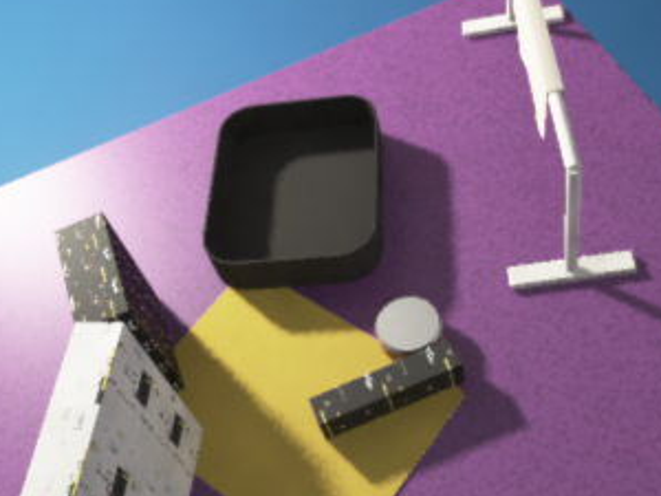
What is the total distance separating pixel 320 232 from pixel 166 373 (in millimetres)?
302

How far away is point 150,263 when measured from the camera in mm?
1338

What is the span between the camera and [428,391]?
1.114 metres

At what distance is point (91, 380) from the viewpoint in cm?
91.1

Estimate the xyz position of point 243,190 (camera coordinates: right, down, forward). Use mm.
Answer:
(-132, -87, 1376)

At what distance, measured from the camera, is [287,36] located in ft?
8.332

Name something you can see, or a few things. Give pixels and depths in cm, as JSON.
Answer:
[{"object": "box", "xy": [113, 289], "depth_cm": 106.1}, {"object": "bin", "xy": [296, 195], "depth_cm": 135.1}]

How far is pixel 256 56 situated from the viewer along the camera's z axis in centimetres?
251.7

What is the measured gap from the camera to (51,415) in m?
0.897

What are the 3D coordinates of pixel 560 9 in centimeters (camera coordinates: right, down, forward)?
(37.1, -38.4, 145.8)

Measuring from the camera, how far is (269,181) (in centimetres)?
137.6

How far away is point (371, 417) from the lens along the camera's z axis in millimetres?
1114

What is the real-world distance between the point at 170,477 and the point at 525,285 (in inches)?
19.88
